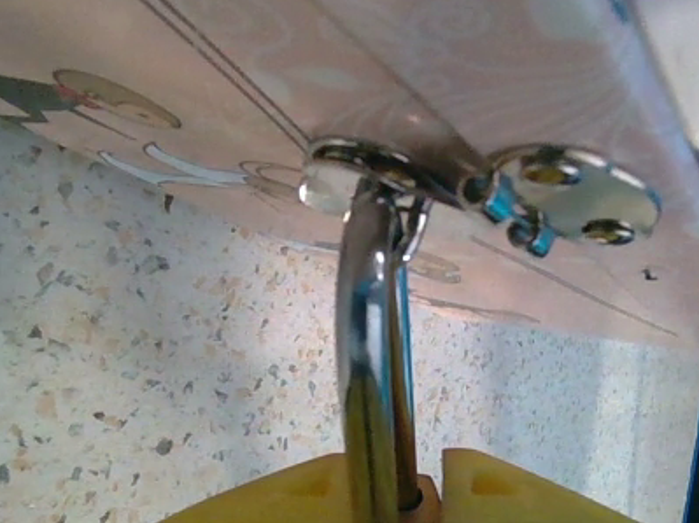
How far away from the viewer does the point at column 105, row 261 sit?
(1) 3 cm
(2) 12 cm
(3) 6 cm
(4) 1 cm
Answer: 2
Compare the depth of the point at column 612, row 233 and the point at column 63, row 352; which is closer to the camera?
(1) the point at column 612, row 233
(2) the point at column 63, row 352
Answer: 1
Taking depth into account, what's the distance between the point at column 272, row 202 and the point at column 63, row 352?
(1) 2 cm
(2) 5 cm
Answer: 2
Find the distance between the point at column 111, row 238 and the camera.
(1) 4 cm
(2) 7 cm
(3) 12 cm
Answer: 3
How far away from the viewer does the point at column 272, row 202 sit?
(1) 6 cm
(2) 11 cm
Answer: 2
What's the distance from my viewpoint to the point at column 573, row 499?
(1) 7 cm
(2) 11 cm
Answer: 1
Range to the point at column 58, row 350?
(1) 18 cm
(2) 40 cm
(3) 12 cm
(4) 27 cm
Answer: 3
